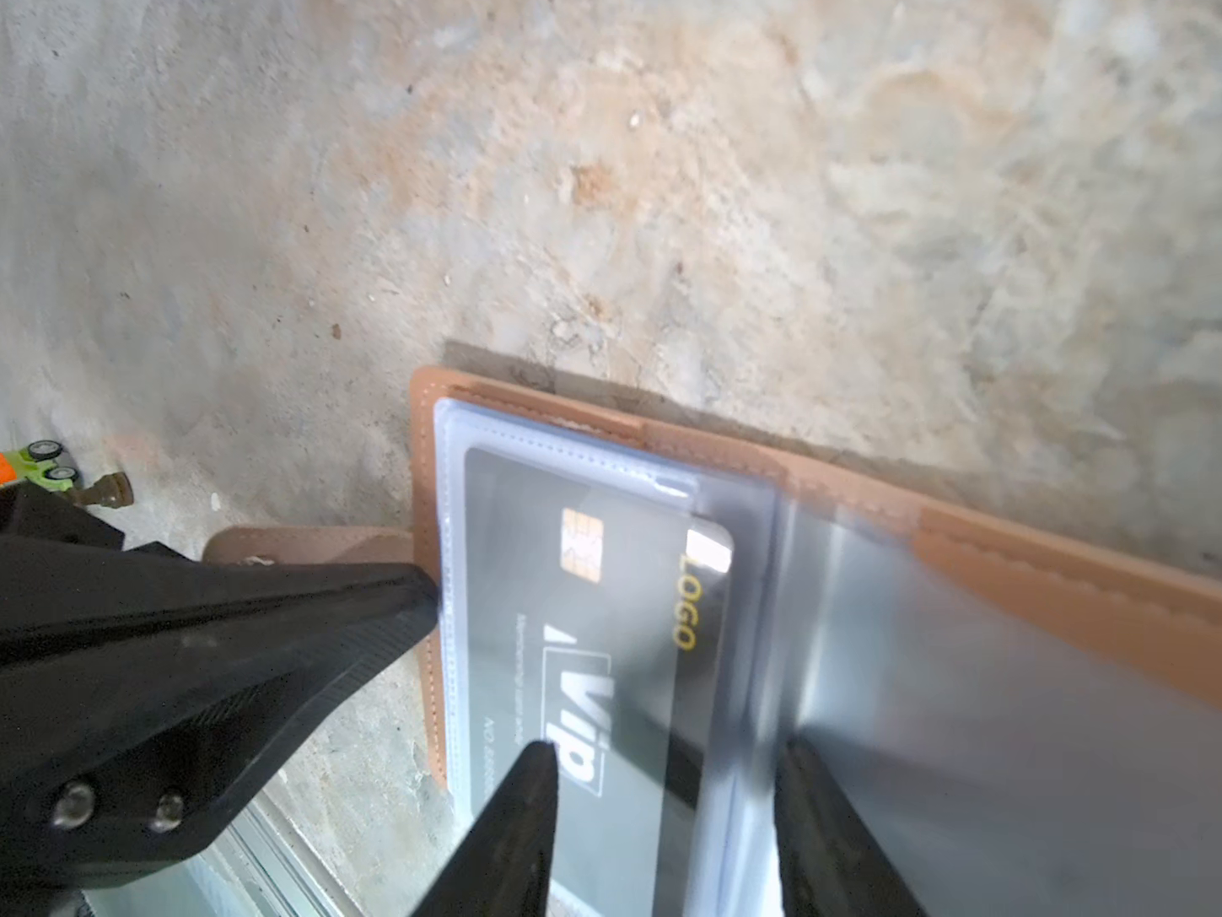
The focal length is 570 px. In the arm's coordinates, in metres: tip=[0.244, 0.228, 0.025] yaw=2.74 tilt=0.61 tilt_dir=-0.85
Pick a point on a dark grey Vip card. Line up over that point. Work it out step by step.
Dark grey Vip card: at (576, 608)
Spot straight below the gripper: (692, 731)
Gap right in the picture ≈ -0.027 m
Gap up in the picture ≈ 0.015 m
Picture right, in the arm's axes = (cos(yaw), sin(yaw)) = (cos(2.74), sin(2.74)) = (-0.920, 0.391)
Picture up, in the arm's axes = (-sin(yaw), cos(yaw)) = (-0.391, -0.920)
Move = gap right × picture right + gap up × picture up = -0.027 × (-0.920, 0.391) + 0.015 × (-0.391, -0.920) = (0.019, -0.024) m
Goal = tip + move = (0.244, 0.228) + (0.019, -0.024) = (0.263, 0.204) m
Distance to move = √(0.019² + (-0.024)²) = 0.031 m
Lined up before moving (within 0.02 m)? 0.031 ≥ 0.02, so no
